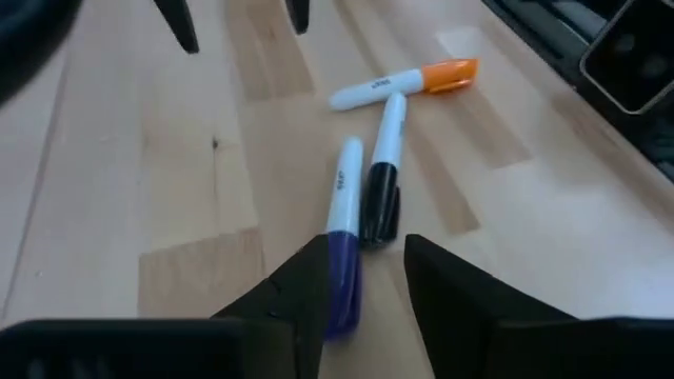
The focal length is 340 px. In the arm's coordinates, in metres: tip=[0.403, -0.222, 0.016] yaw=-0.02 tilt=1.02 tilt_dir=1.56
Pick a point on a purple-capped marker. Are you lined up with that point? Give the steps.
Purple-capped marker: at (342, 227)
Going straight down, the gripper lands at: (368, 277)
Offset right in the image ≈ -0.009 m
Offset up in the image ≈ 0.015 m
Image right, in the arm's axes = (cos(yaw), sin(yaw)) = (cos(-0.02), sin(-0.02)) = (1.000, -0.020)
Image up, in the arm's axes = (-sin(yaw), cos(yaw)) = (0.020, 1.000)
Move = offset right × image right + offset up × image up = -0.009 × (1.000, -0.020) + 0.015 × (0.020, 1.000) = (-0.009, 0.015) m
Goal = tip + move = (0.403, -0.222) + (-0.009, 0.015) = (0.394, -0.207) m
Distance to move = √((-0.009)² + 0.015²) = 0.017 m
Lined up (within 0.02 m)? 0.017 < 0.02, so yes
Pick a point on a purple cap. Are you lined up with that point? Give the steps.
Purple cap: at (342, 300)
Going straight down, the gripper lands at: (368, 277)
Offset right in the image ≈ -0.010 m
Offset up in the image ≈ -0.011 m
Image right, in the arm's axes = (cos(yaw), sin(yaw)) = (cos(-0.02), sin(-0.02)) = (1.000, -0.020)
Image up, in the arm's axes = (-sin(yaw), cos(yaw)) = (0.020, 1.000)
Move = offset right × image right + offset up × image up = -0.010 × (1.000, -0.020) + (-0.011) × (0.020, 1.000) = (-0.010, -0.011) m
Goal = tip + move = (0.403, -0.222) + (-0.010, -0.011) = (0.393, -0.233) m
Distance to move = √((-0.010)² + (-0.011)²) = 0.015 m
Lined up (within 0.02 m)? 0.015 < 0.02, so yes
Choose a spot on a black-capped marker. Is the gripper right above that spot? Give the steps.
Black-capped marker: at (381, 167)
Going straight down, the gripper lands at: (368, 277)
Offset right in the image ≈ 0.007 m
Offset up in the image ≈ 0.044 m
Image right, in the arm's axes = (cos(yaw), sin(yaw)) = (cos(-0.02), sin(-0.02)) = (1.000, -0.020)
Image up, in the arm's axes = (-sin(yaw), cos(yaw)) = (0.020, 1.000)
Move = offset right × image right + offset up × image up = 0.007 × (1.000, -0.020) + 0.044 × (0.020, 1.000) = (0.008, 0.044) m
Goal = tip + move = (0.403, -0.222) + (0.008, 0.044) = (0.411, -0.178) m
Distance to move = √(0.008² + 0.044²) = 0.045 m
Lined up (within 0.02 m)? 0.045 ≥ 0.02, so no
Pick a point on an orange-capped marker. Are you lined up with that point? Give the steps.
Orange-capped marker: at (405, 85)
Going straight down, the gripper lands at: (368, 277)
Offset right in the image ≈ 0.024 m
Offset up in the image ≈ 0.101 m
Image right, in the arm's axes = (cos(yaw), sin(yaw)) = (cos(-0.02), sin(-0.02)) = (1.000, -0.020)
Image up, in the arm's axes = (-sin(yaw), cos(yaw)) = (0.020, 1.000)
Move = offset right × image right + offset up × image up = 0.024 × (1.000, -0.020) + 0.101 × (0.020, 1.000) = (0.026, 0.101) m
Goal = tip + move = (0.403, -0.222) + (0.026, 0.101) = (0.429, -0.121) m
Distance to move = √(0.026² + 0.101²) = 0.104 m
Lined up (within 0.02 m)? 0.104 ≥ 0.02, so no
